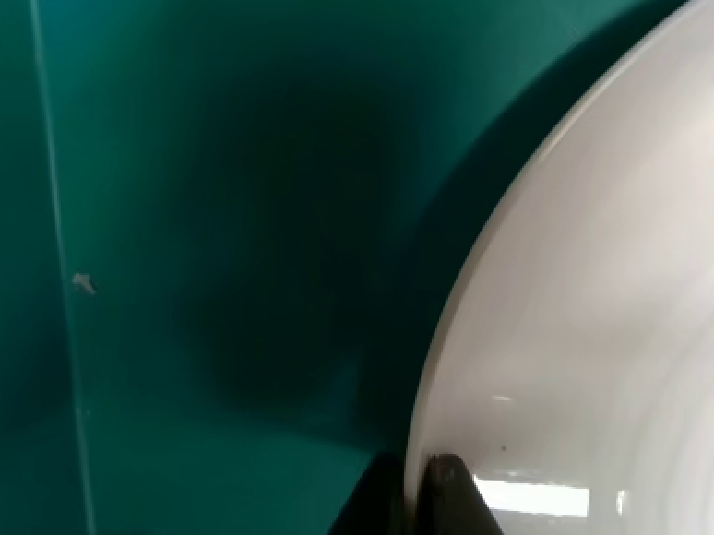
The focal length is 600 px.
What's the camera's distance to pixel column 183, row 406 (inches)? Reply in plain English.
Along the camera's viewing axis, pixel column 183, row 406 is 4.2 in out.
how far away is pixel column 702, row 403 from the camera in this shot
Answer in inches. Reply in plain English.
From the viewpoint of this photo, pixel column 702, row 403 is 3.6 in away.
Tell me how far into the scene pixel column 6, row 493 sits, measured from the camera. Answer in inches. Reply in plain English.
The depth at pixel column 6, row 493 is 4.0 in.
Depth check: is pixel column 672, row 34 in front of pixel column 371, row 452 from the camera's point of view? (yes/no)
yes
Estimate how far from the lens pixel column 652, row 58 is. Answer in inches. Reply in plain English.
Seen from the camera, pixel column 652, row 58 lies at a depth of 3.1 in.
Looking at this photo, what's the depth of pixel column 297, row 174 (inches)? Reply in plain English.
Relative to the camera, pixel column 297, row 174 sits at a depth of 3.7 in.
